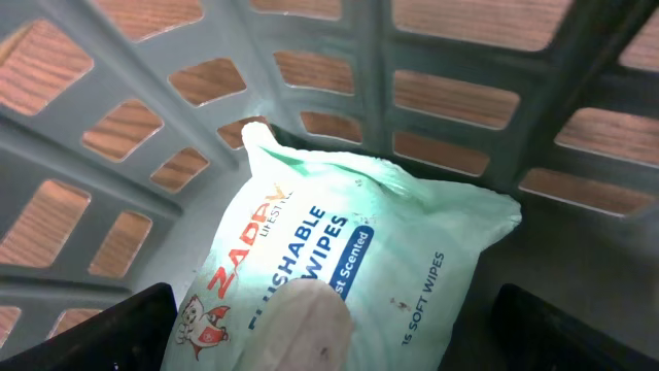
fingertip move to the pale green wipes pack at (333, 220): right by 0.001 m, then up by 0.029 m, then back by 0.002 m
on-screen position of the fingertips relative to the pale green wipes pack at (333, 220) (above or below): below
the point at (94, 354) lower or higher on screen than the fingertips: lower
